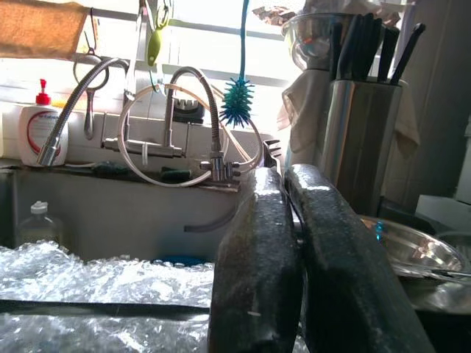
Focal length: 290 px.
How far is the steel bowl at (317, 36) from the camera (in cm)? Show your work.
Real size ≈ 9.5 cm
Opposite edges: (317, 14), (317, 68)
Apparent size = 68 - 14 = 54 px
Distance from the camera = focal length · real size / apparent size = 290 · 9.5 / 54 = 51.0 cm
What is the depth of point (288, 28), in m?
0.582
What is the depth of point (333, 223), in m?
0.063
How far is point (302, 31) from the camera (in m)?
0.566
